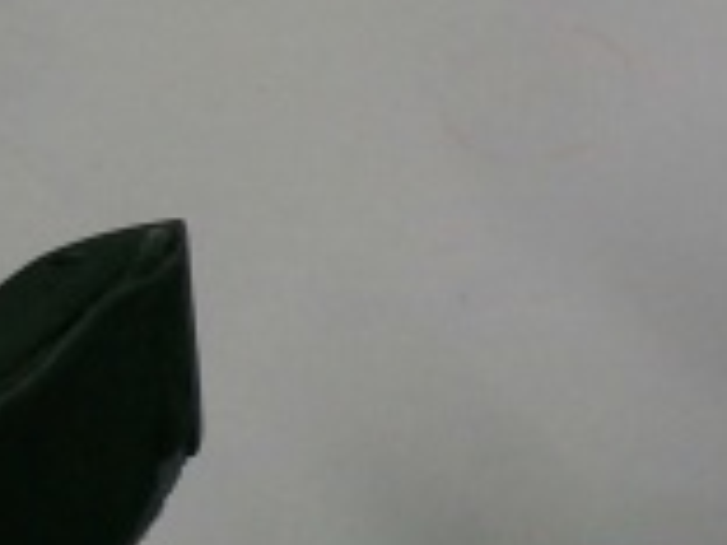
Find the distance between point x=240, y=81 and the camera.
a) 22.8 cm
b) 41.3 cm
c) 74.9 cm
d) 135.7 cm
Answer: a)
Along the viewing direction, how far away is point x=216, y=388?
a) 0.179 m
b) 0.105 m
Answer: a)
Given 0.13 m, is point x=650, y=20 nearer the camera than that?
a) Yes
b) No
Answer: b)
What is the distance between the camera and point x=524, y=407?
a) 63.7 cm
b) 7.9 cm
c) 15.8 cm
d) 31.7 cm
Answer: c)
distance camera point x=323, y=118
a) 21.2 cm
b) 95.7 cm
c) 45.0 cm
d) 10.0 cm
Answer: a)
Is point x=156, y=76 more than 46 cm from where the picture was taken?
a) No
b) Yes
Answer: a)
